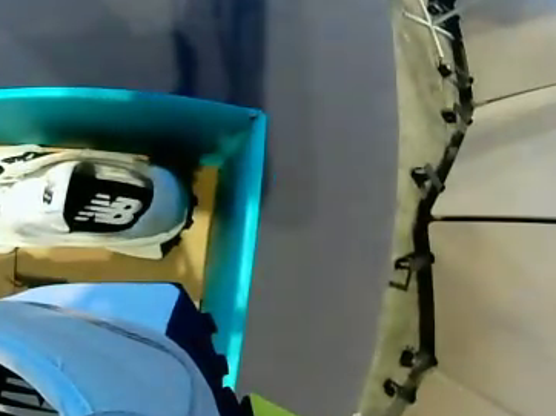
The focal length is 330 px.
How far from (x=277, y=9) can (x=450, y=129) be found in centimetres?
150.5

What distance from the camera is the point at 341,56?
41.9 centimetres

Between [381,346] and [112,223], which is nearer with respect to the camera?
[112,223]

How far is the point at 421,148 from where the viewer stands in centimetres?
145.9

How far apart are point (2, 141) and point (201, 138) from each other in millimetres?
221

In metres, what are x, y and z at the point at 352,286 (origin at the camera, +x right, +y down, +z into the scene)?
(0.095, 0.095, 0.394)

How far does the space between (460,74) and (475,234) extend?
3.558 ft

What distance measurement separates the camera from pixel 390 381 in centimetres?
130.6

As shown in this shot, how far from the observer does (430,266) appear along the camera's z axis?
129.6 cm

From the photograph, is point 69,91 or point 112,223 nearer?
point 69,91

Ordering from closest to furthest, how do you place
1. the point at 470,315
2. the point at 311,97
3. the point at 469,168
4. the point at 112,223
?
1. the point at 112,223
2. the point at 311,97
3. the point at 470,315
4. the point at 469,168

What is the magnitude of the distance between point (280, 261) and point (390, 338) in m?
1.218

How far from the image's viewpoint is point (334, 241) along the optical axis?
0.388 m

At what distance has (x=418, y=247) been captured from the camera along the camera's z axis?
4.542 ft

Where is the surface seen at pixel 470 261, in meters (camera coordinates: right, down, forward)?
(0.742, 0.162, 1.073)

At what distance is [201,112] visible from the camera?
0.689 ft

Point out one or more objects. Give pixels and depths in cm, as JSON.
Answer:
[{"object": "box", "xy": [246, 249], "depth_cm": 20.5}]

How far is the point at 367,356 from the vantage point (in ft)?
1.305
